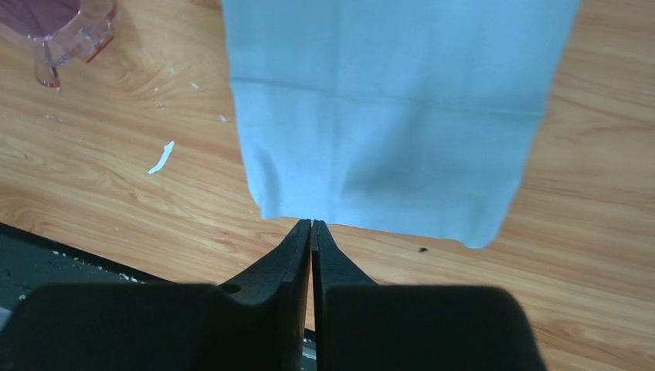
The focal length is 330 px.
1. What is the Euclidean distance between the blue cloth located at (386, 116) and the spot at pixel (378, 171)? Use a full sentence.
The straight-line distance between the blue cloth located at (386, 116) and the spot at pixel (378, 171) is 2.8 cm.
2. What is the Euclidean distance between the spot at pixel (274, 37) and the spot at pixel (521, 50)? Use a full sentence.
The straight-line distance between the spot at pixel (274, 37) and the spot at pixel (521, 50) is 10.1 cm.
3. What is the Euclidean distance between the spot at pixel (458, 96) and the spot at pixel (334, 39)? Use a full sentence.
The straight-line distance between the spot at pixel (458, 96) and the spot at pixel (334, 39) is 5.8 cm.
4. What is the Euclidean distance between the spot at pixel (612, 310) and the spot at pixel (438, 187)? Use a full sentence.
The straight-line distance between the spot at pixel (612, 310) and the spot at pixel (438, 187) is 11.2 cm.
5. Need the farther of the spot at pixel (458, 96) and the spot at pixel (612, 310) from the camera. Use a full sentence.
Comparing the spot at pixel (612, 310) and the spot at pixel (458, 96), the more distant object is the spot at pixel (612, 310).
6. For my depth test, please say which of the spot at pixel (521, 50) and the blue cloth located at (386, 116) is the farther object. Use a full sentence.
Of the spot at pixel (521, 50) and the blue cloth located at (386, 116), the one sitting further away is the blue cloth located at (386, 116).
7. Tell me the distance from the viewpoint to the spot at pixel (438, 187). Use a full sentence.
Relative to the camera, the spot at pixel (438, 187) sits at a depth of 16.1 cm.
